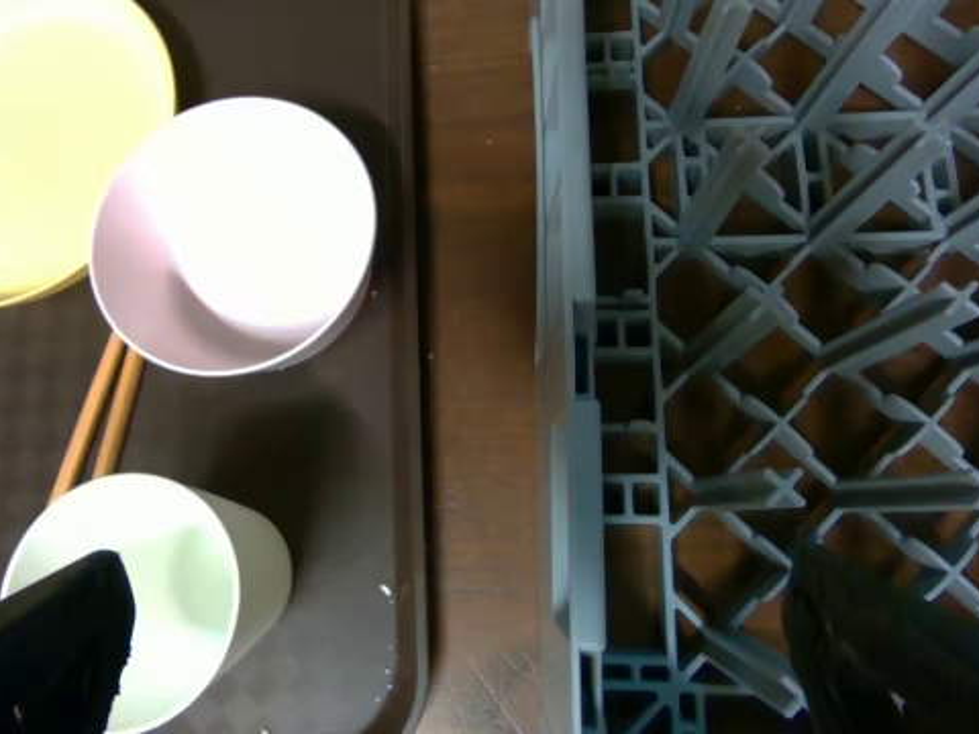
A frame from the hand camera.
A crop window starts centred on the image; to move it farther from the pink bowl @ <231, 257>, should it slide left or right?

right

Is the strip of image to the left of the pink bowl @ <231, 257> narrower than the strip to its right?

yes

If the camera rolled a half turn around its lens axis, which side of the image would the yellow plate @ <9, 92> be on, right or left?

right

